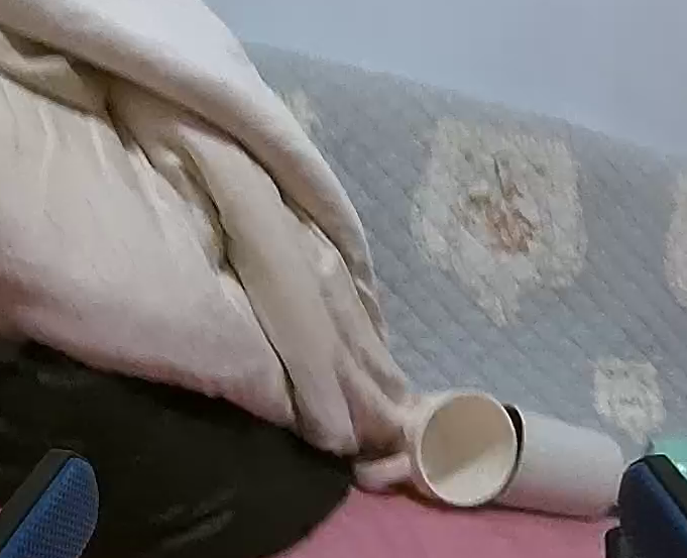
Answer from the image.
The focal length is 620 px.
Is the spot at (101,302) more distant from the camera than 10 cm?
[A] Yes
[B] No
A
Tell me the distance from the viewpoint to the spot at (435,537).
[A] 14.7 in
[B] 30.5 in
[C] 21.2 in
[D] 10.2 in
A
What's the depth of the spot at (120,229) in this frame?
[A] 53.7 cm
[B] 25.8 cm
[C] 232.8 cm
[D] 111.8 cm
B
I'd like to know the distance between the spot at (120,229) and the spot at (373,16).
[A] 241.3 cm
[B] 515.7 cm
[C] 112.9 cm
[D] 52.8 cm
D
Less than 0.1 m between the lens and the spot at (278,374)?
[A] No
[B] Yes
A
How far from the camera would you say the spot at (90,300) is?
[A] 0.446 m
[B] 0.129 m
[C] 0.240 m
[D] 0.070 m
C
